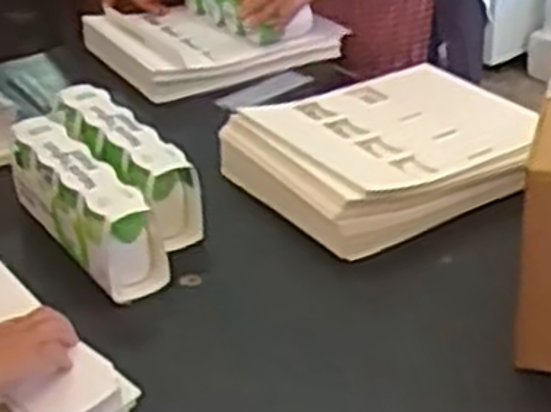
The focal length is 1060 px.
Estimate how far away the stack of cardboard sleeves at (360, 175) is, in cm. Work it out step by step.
Edges: (238, 187), (538, 115)
Actual span ≈ 39.0 cm
Span in the image = √((538 − 238)² + (187 − 115)²) = 309 px
Depth = focal length × actual span ÷ span in the image = 1060 × 39.0 ÷ 309 = 133.8 cm
